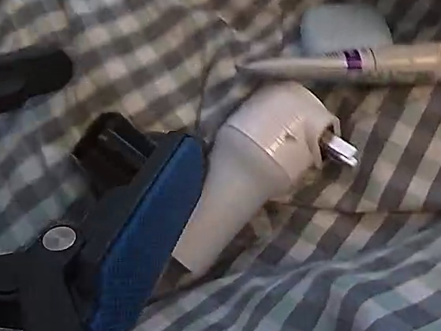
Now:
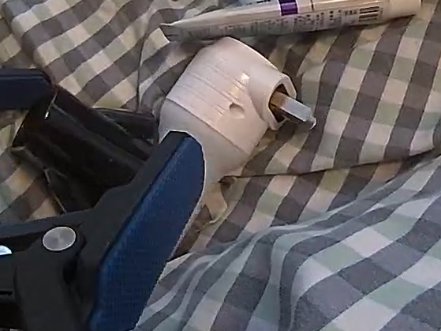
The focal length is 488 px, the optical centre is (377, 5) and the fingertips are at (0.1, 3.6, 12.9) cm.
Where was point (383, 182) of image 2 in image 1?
[417, 228]
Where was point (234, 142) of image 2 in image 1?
[286, 170]
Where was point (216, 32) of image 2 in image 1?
[284, 77]
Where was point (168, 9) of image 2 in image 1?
[234, 42]
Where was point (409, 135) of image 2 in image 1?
out of view
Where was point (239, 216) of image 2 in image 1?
[283, 241]
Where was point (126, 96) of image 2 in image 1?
[188, 119]
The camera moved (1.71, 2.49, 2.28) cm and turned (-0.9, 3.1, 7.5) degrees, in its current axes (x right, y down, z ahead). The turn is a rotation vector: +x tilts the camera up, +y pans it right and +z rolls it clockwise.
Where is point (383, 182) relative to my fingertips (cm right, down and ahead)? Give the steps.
Same point in image 1: (417, 228)
Lens distortion: too large to triangulate
Estimated depth ≈ 18.2 cm
Right of the camera ≈ 0.2 cm
Down from the camera ≈ 6.9 cm
From the fingertips = (right, down, depth) - fingertips = (0.2, 6.9, 18.2) - (0.1, 3.6, 12.9) = (0.1, 3.3, 5.3) cm
Between the fingers? no
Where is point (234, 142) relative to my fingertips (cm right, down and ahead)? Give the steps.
Same point in image 1: (286, 170)
Lens distortion: too large to triangulate
Estimated depth ≈ 17.6 cm
Right of the camera ≈ -5.5 cm
Down from the camera ≈ 5.2 cm
From the fingertips = (right, down, depth) - fingertips = (-5.5, 5.2, 17.6) - (0.1, 3.6, 12.9) = (-5.6, 1.6, 4.7) cm
Between the fingers? no
